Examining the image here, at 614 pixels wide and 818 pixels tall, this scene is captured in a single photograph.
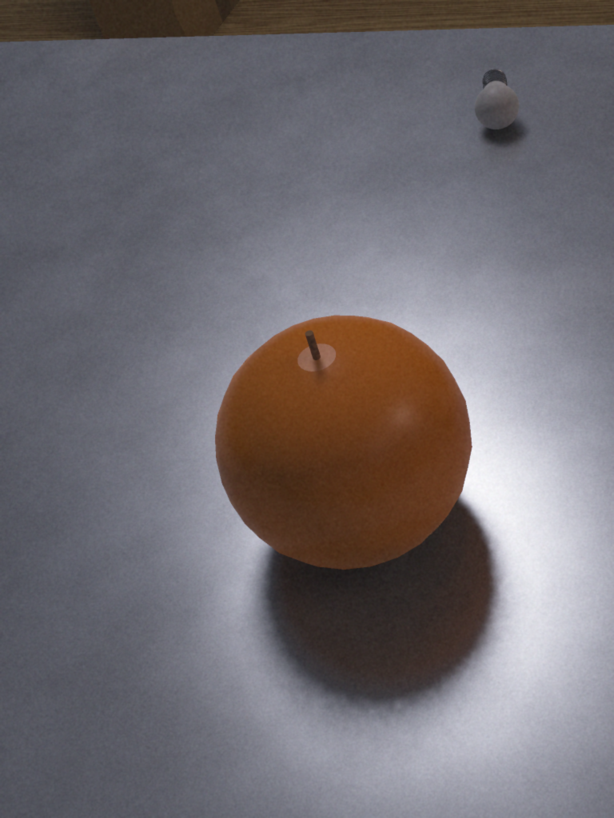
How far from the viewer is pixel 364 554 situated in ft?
1.151

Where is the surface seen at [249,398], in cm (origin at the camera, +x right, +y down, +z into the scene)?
(-1.8, -0.3, 35.0)

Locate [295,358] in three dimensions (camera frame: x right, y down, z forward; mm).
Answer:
(-4, -16, 349)

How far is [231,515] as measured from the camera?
0.415 m

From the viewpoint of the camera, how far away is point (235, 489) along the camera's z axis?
35.4 cm

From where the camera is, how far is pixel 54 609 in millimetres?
404

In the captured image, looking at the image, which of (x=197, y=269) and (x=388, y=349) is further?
(x=197, y=269)

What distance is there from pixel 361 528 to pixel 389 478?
0.018 metres

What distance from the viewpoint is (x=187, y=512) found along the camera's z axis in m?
0.421

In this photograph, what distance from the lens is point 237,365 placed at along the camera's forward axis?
1.546ft

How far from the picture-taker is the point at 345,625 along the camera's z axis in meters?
0.370

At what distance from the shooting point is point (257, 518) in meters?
0.352

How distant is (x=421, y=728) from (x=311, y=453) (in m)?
0.089

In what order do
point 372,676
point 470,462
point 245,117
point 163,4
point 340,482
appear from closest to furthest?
point 340,482, point 372,676, point 470,462, point 245,117, point 163,4

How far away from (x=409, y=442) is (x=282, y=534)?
0.050 meters

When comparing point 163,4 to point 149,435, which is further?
point 163,4

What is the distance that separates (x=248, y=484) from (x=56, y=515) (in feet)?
0.392
